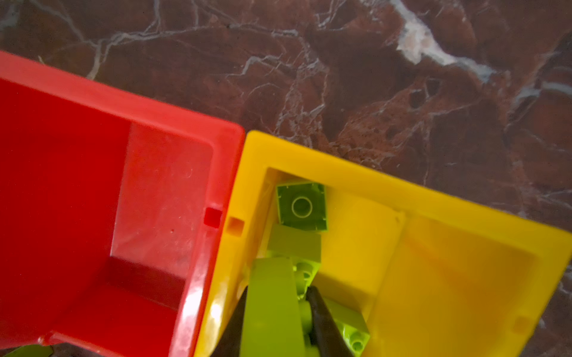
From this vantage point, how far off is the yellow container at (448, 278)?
Close to 3.9 in.
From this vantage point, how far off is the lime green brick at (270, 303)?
Close to 2.8 in.
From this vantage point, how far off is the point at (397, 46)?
Close to 5.3 in.
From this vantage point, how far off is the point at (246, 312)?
Close to 2.7 in.
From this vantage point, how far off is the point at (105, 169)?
Close to 5.8 in.
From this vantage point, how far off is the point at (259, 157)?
Close to 2.9 in.
